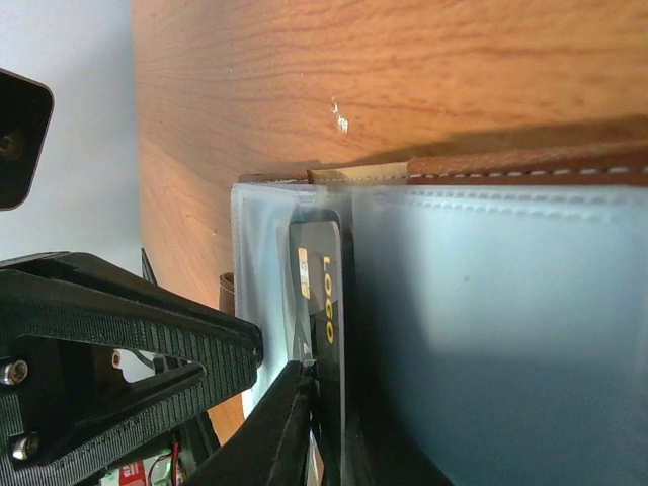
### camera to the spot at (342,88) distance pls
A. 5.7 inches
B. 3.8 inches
B

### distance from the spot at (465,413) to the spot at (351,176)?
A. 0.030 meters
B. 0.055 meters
B

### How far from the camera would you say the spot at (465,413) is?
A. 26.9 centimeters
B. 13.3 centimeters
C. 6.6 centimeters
C

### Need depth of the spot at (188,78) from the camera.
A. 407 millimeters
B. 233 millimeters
B

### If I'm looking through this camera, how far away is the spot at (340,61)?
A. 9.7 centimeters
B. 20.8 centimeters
A

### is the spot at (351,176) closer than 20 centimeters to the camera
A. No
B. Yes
B

